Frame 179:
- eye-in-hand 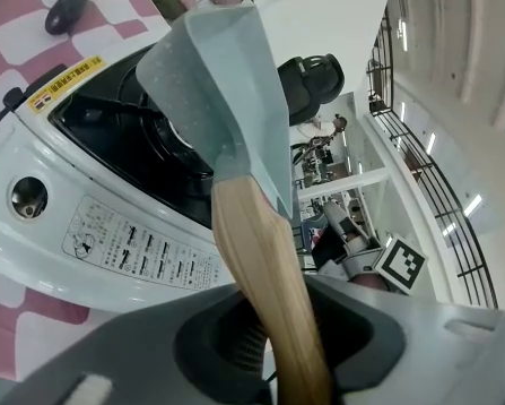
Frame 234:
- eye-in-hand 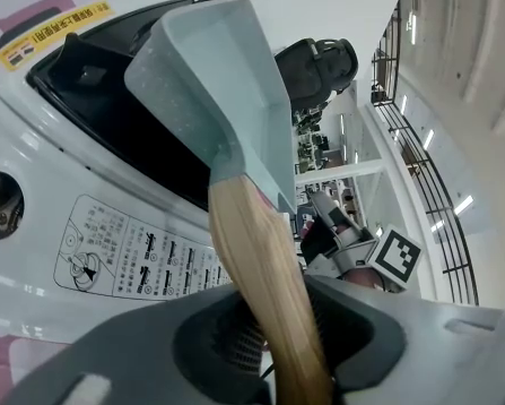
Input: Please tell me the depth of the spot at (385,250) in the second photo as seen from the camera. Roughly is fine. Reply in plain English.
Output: The spot at (385,250) in the second photo has a depth from the camera of 180 mm.
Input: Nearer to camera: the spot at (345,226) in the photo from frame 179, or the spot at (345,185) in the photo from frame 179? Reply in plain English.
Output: Of the spot at (345,226) in the photo from frame 179 and the spot at (345,185) in the photo from frame 179, nearest the camera position is the spot at (345,226) in the photo from frame 179.
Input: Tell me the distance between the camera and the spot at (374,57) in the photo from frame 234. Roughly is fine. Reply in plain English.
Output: Along the camera's viewing axis, the spot at (374,57) in the photo from frame 234 is 3138 mm out.
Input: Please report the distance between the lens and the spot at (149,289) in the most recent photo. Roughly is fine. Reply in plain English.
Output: The depth of the spot at (149,289) in the most recent photo is 82 mm.
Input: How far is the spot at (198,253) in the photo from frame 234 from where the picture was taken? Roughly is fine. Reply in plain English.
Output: Judging by eye, the spot at (198,253) in the photo from frame 234 is 119 mm from the camera.
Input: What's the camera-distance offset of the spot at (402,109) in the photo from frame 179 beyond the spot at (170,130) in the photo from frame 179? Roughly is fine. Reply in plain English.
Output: The depth of the spot at (402,109) in the photo from frame 179 exceeds that of the spot at (170,130) in the photo from frame 179 by 4708 mm.
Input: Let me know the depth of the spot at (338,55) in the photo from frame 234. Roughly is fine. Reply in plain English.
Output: The z-distance from the camera to the spot at (338,55) in the photo from frame 234 is 550 mm.
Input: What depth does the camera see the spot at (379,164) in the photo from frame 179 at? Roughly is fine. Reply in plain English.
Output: Along the camera's viewing axis, the spot at (379,164) in the photo from frame 179 is 3783 mm out.
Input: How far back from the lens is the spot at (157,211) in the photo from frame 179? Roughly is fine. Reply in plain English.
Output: The spot at (157,211) in the photo from frame 179 appears at a camera distance of 144 mm.
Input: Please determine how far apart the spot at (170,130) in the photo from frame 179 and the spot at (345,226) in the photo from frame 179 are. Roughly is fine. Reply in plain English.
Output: The direct distance between the spot at (170,130) in the photo from frame 179 and the spot at (345,226) in the photo from frame 179 works out to 283 mm.
